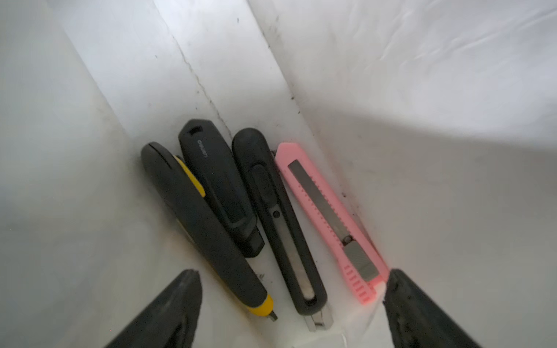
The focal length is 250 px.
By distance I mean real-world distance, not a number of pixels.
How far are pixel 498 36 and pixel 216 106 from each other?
0.565ft

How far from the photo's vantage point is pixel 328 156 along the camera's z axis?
7.87 inches

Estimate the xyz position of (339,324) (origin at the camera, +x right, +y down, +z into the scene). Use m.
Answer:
(0.052, 0.116, 0.215)

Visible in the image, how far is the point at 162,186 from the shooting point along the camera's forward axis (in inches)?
6.49

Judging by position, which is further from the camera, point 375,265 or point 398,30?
point 375,265

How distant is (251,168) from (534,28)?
15.9cm

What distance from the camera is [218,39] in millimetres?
191

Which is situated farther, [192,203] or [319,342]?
[319,342]

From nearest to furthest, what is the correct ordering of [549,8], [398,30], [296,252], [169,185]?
[549,8] → [398,30] → [169,185] → [296,252]

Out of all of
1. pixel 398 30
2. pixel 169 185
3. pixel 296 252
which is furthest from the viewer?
pixel 296 252

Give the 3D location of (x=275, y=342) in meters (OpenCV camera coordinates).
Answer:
(-0.001, 0.123, 0.208)

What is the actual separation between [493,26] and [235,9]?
0.180m

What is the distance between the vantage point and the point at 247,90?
197mm

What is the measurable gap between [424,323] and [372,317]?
0.157 metres

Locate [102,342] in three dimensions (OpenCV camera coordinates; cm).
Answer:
(-7.5, 6.7, 11.9)

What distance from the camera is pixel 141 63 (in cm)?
18.5

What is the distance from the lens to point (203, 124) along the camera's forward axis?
0.180m

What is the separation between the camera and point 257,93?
0.198 m

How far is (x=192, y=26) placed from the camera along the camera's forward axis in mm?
188

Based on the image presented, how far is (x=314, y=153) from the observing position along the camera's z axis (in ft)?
0.675

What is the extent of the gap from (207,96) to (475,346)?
0.635 ft

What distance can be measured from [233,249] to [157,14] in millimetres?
174
